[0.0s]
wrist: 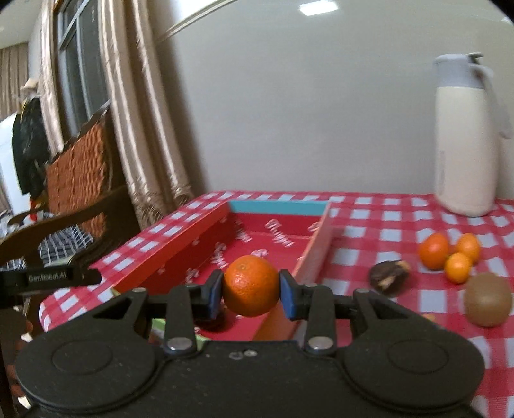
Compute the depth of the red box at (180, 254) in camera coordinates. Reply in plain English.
In camera coordinates, the red box at (180, 254) has a depth of 30.0 cm.
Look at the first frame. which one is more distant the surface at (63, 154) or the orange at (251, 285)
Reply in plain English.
For the surface at (63, 154) versus the orange at (251, 285), the deeper object is the surface at (63, 154).
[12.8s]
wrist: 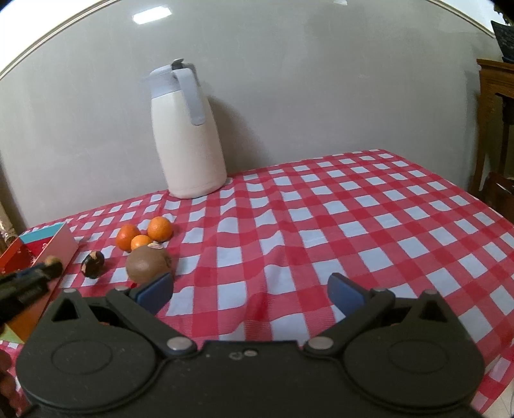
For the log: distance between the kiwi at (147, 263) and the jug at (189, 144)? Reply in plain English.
Between the kiwi at (147, 263) and the jug at (189, 144), the distance is 25.0 cm.
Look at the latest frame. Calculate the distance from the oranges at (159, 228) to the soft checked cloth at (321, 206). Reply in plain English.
Straight-line distance, the oranges at (159, 228) to the soft checked cloth at (321, 206): 24.5 cm.
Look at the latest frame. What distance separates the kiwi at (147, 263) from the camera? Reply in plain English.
The camera sees the kiwi at (147, 263) at a depth of 24.6 cm.
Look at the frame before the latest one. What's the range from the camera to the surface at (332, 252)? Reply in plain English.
From where the picture was taken, the surface at (332, 252) is about 30.2 cm away.
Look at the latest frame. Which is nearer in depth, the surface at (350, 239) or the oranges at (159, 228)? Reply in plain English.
The surface at (350, 239) and the oranges at (159, 228) differ in depth, and the closer of them is the surface at (350, 239).
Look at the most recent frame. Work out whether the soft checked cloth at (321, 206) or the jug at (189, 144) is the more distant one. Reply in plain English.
Seen from the camera, of the soft checked cloth at (321, 206) and the jug at (189, 144) the further one is the jug.
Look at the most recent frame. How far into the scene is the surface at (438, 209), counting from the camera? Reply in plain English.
The surface at (438, 209) appears at a camera distance of 28.2 cm.
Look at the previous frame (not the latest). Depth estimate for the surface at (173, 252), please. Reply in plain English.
The depth at the surface at (173, 252) is 29.0 cm.
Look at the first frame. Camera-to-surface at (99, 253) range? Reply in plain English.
The surface at (99, 253) is at a depth of 72.9 cm.
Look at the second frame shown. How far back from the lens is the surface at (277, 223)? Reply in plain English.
The depth at the surface at (277, 223) is 32.8 cm.
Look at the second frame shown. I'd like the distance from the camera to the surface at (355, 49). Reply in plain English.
The estimated depth of the surface at (355, 49) from the camera is 46.4 cm.
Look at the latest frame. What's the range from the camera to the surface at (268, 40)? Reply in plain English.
The camera is separated from the surface at (268, 40) by 44.7 cm.
